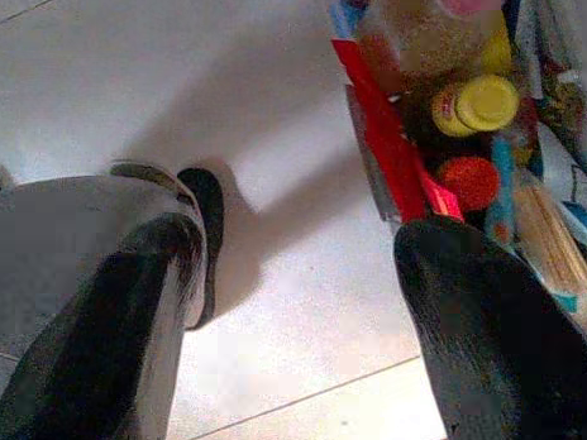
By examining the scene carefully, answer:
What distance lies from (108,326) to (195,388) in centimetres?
64.2

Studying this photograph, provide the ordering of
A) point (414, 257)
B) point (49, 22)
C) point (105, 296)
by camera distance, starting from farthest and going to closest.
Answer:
point (49, 22) > point (414, 257) > point (105, 296)

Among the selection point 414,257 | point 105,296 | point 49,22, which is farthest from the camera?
point 49,22

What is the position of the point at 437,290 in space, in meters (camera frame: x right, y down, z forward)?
(0.022, 0.011, 0.082)

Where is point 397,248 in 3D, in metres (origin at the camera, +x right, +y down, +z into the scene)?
(0.019, 0.005, 0.099)

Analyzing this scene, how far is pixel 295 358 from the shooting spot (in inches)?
26.30

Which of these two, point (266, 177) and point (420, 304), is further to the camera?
point (266, 177)

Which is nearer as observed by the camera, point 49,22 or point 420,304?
point 420,304

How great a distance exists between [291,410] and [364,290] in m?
0.186

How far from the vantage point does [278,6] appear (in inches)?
23.00

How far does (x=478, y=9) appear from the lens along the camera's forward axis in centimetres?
31.9

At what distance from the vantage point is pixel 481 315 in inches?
2.74

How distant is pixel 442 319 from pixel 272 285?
1.887ft

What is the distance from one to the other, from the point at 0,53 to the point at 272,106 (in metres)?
0.337

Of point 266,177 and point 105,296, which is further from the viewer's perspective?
point 266,177

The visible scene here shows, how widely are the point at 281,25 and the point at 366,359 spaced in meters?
0.426

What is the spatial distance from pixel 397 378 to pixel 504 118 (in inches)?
17.03

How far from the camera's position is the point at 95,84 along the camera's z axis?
0.595 m

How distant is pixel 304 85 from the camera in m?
0.603

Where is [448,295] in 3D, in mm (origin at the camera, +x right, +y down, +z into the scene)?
(23, 11, 78)

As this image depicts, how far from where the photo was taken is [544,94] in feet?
1.289

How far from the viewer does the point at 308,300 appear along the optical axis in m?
0.655

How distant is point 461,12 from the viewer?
0.325m
